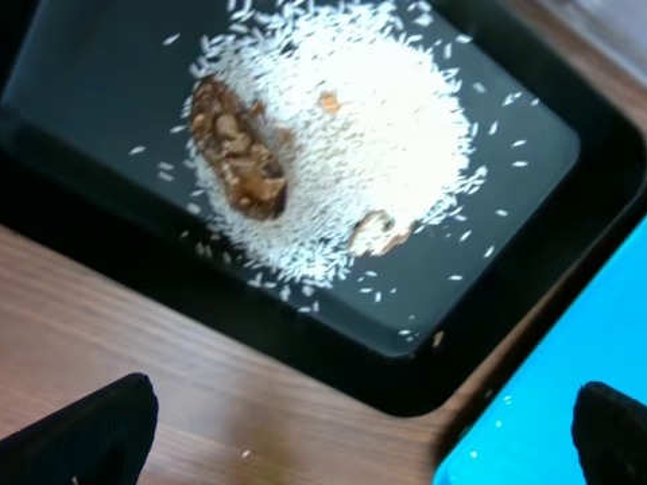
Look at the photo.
What lateral offset do the fingertips have to make up to be aligned with the black tray at (88, 209)? -> left 14 cm
What's the remaining forward stroke to the black tray at (88, 209)? -> 13 cm
